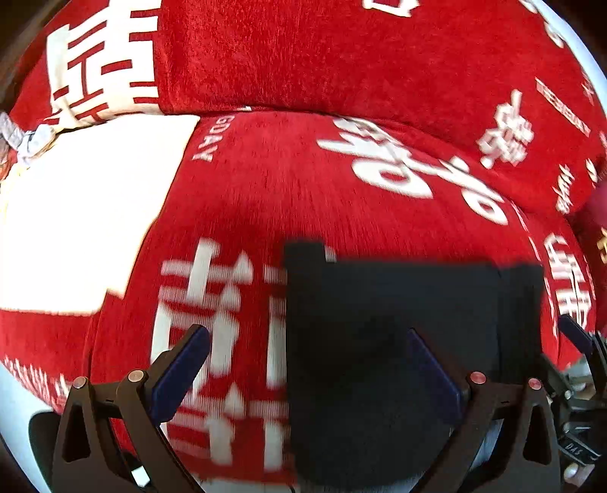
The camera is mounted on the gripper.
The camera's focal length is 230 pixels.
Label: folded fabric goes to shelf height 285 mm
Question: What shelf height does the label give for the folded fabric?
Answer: The label gives a shelf height of 285 mm.

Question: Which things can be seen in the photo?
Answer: A red cover with white characters, a black piece of fabric, a white cloth and two robot grippers are in view.

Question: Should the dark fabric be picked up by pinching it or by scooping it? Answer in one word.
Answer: Pinching

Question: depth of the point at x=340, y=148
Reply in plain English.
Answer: The camera is 311 millimetres from the point at x=340, y=148.

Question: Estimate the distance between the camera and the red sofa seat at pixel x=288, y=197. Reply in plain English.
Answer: About 248 millimetres from the camera.

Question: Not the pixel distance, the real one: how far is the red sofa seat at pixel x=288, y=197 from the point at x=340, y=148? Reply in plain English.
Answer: I'd say 131 millimetres.

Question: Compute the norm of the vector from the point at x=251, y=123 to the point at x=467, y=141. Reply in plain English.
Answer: It comes to 413 millimetres.

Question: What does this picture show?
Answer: Two robot grippers reach toward a piece of black fabric lying on a red cover printed with white characters, with a white cloth off to the left.

